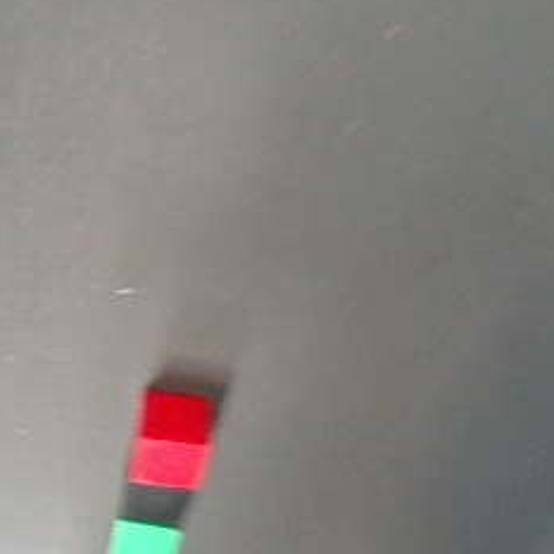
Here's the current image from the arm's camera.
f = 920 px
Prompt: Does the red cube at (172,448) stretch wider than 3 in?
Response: no

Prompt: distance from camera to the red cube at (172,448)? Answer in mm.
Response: roughly 460 mm

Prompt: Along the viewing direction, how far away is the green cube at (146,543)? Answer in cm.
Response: roughly 55.1 cm

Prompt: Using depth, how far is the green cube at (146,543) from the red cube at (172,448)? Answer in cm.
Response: roughly 11.4 cm

